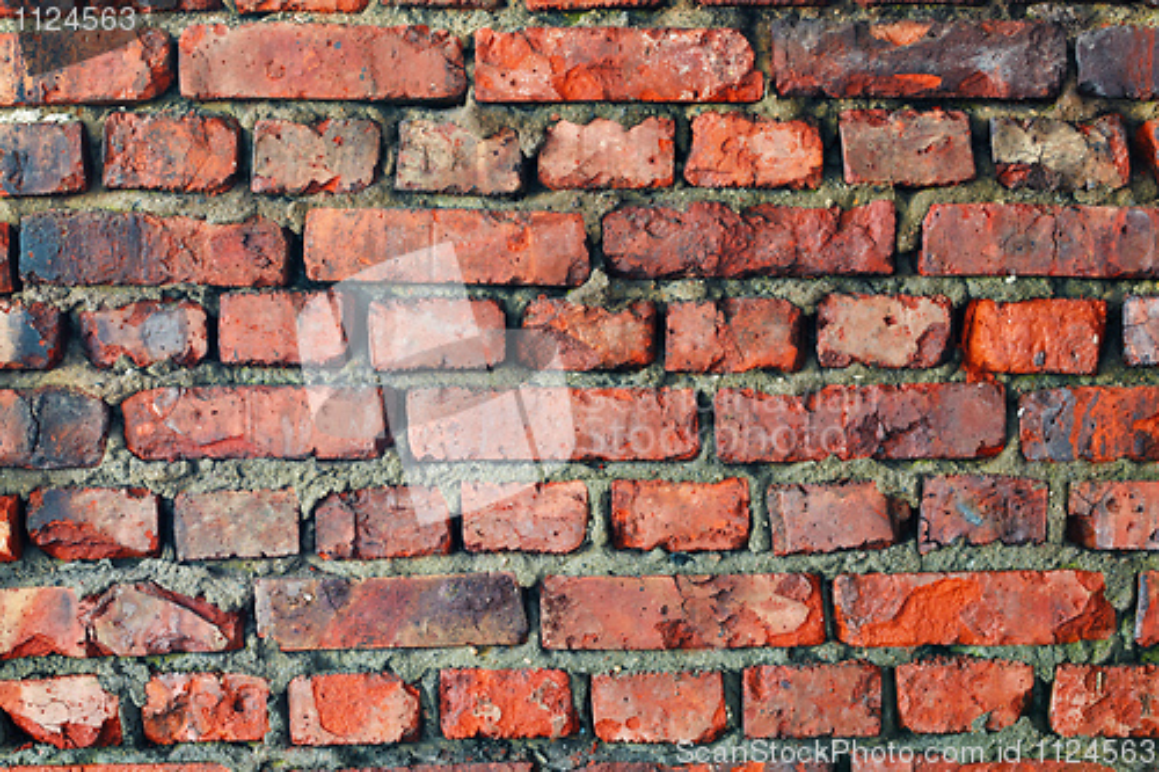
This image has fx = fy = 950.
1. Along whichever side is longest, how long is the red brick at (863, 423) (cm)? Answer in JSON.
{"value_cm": 24.5}
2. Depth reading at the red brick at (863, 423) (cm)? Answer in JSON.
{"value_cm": 80.7}
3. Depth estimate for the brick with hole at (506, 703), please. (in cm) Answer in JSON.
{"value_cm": 80.9}
